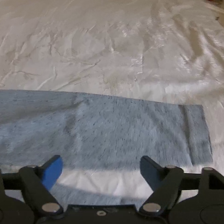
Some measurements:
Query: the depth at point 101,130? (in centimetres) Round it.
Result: 30
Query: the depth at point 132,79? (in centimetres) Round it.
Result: 37
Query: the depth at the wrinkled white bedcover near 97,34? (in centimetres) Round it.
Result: 48
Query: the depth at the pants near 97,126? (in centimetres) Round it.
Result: 30
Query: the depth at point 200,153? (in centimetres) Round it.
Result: 28
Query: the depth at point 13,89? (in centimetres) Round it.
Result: 34
